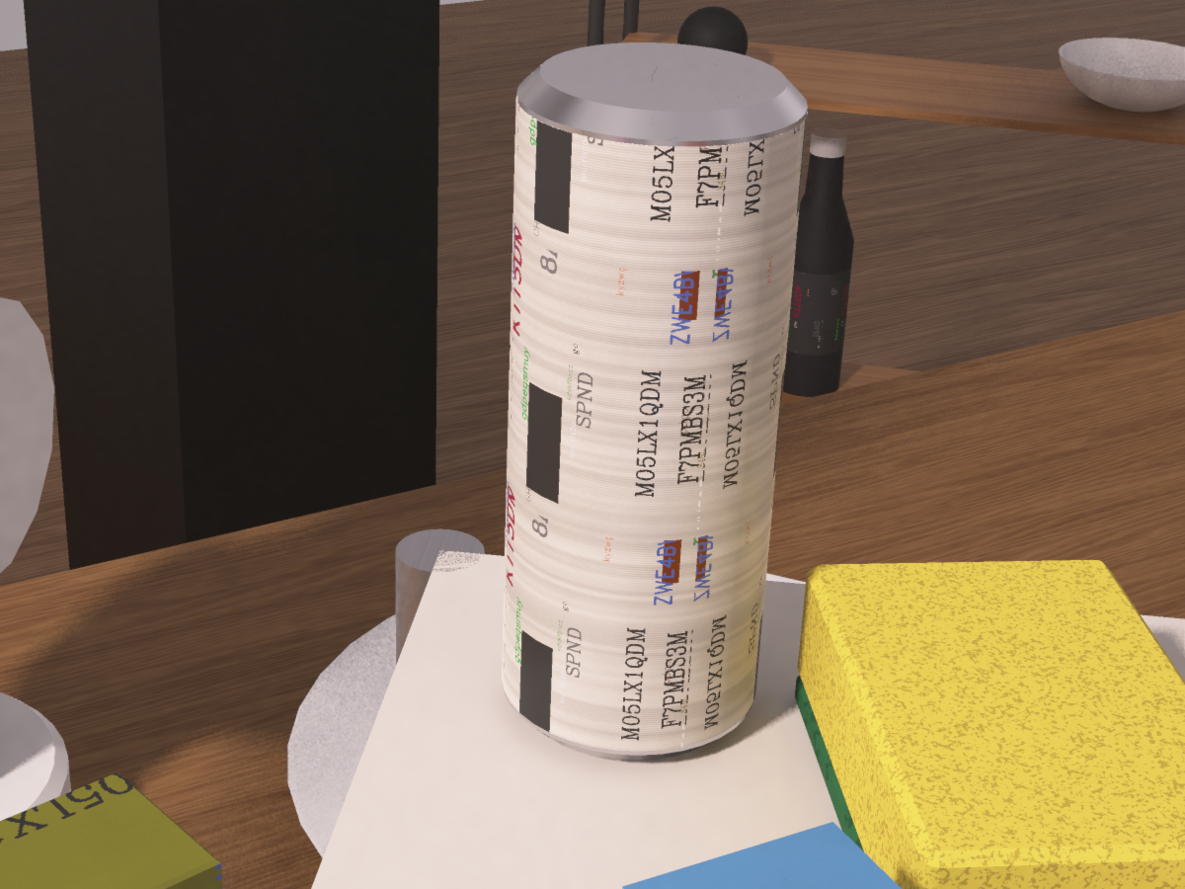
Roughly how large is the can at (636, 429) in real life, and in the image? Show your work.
True span ≈ 13.9 cm
Opposite edges: (611, 757), (666, 43)
Span in pixels = √((666 − 611)² + (757 − 43)²) = 716 px
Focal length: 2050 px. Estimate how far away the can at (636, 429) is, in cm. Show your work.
Distance from the camera = focal length × true span / span in pixels = 2050 × 13.9 / 716 = 39.8 cm
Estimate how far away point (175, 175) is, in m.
1.975
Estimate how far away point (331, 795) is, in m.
0.693
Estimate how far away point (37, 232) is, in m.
3.719
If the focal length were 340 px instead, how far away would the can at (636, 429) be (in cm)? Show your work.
Distance from the camera = focal length × true span / span in pixels = 340 × 13.9 / 716 = 6.6 cm
